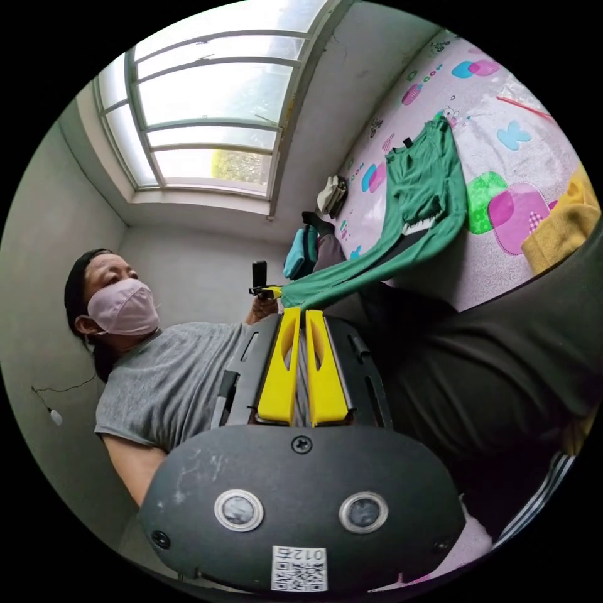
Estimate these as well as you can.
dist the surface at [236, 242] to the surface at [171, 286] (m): 1.05
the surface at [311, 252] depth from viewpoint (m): 1.14
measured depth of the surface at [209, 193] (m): 1.61
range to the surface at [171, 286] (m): 1.93
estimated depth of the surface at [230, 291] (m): 2.14
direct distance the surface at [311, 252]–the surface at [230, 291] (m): 1.40
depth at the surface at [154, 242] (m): 1.83
